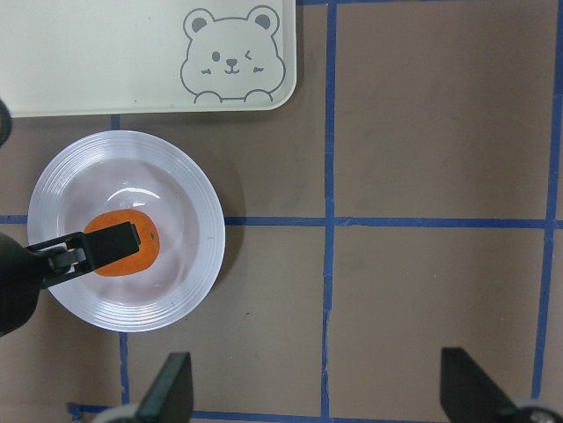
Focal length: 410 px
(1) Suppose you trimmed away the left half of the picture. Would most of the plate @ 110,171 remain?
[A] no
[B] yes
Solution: A
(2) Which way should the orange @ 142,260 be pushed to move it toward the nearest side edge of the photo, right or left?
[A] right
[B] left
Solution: B
